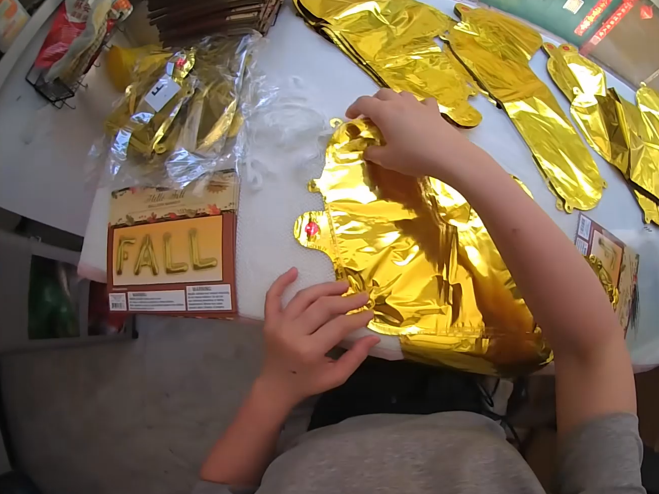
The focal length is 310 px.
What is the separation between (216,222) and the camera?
1.111ft

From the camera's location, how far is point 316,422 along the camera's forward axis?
0.410 meters

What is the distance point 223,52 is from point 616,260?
645 millimetres

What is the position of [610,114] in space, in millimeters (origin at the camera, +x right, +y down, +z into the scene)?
(466, -240, 326)

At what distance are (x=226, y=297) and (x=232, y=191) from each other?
0.393 ft

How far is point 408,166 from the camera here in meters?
0.265

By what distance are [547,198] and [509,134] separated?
10.3 centimetres

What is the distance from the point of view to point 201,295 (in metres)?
0.327

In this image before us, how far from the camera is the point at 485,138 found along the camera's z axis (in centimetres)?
35.2

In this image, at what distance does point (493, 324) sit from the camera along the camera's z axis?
31.3 cm

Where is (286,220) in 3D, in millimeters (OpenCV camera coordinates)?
(-48, -30, 341)

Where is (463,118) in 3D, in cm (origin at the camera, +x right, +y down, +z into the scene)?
(16.5, -16.7, 34.3)

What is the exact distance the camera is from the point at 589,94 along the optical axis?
34.7 centimetres

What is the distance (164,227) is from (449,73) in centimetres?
43.2

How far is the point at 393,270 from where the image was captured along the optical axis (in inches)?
13.01

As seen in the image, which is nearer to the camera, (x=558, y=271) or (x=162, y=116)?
(x=558, y=271)

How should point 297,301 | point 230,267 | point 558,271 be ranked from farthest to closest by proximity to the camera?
point 230,267 → point 297,301 → point 558,271

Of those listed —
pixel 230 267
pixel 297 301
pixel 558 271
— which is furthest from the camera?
pixel 230 267

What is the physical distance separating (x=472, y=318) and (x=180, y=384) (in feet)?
3.194

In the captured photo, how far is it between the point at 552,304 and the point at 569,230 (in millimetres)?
196

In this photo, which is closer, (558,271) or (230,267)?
(558,271)

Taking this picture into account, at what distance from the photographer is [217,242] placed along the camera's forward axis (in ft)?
1.100
